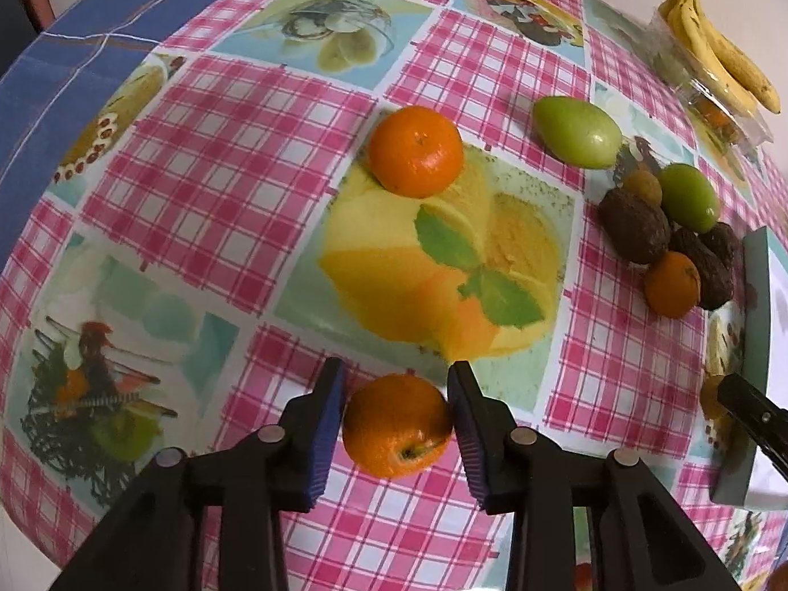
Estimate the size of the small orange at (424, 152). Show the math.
Physical size ≈ 3.9 cm
Endpoints: (367, 152), (463, 152)
Size in the image = 463 − 367 = 96 px
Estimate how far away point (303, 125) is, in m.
0.16
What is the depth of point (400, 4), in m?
0.20
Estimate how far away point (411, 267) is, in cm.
14.3
